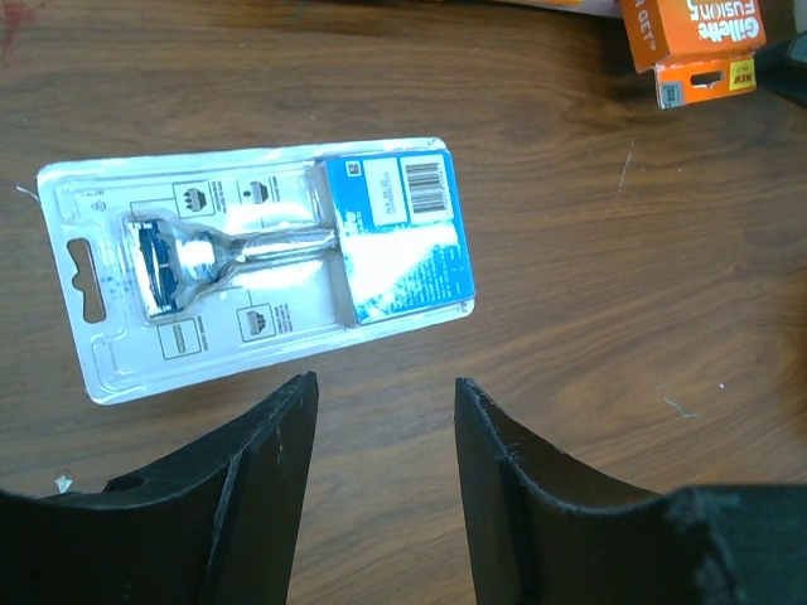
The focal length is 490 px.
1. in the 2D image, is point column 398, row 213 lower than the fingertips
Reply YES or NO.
NO.
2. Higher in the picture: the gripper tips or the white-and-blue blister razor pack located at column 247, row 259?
The white-and-blue blister razor pack located at column 247, row 259.
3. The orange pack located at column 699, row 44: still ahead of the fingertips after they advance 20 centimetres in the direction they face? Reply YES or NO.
YES.
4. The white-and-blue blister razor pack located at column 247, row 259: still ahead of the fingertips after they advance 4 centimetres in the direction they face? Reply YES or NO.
YES.
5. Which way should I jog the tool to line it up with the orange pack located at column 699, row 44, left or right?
right
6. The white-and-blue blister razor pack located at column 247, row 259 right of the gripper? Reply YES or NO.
NO.
